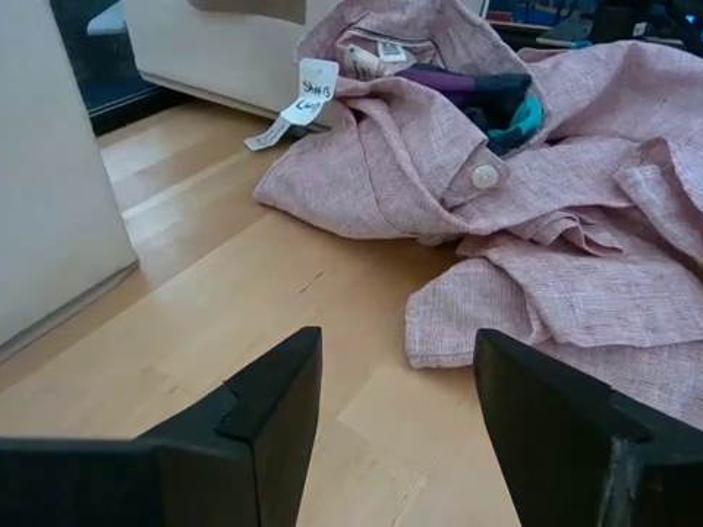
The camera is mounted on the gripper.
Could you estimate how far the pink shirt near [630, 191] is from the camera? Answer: About 249 mm from the camera.
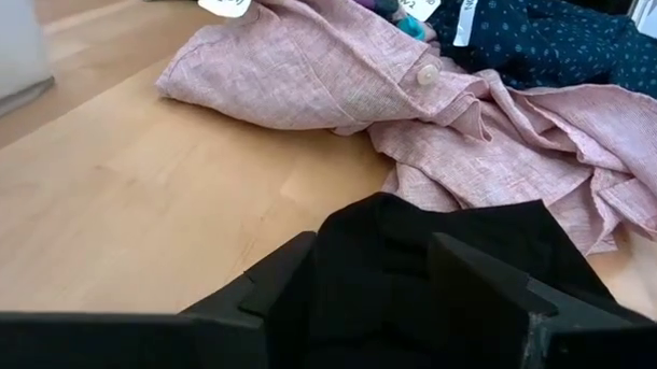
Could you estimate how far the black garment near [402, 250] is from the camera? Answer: About 174 mm from the camera.
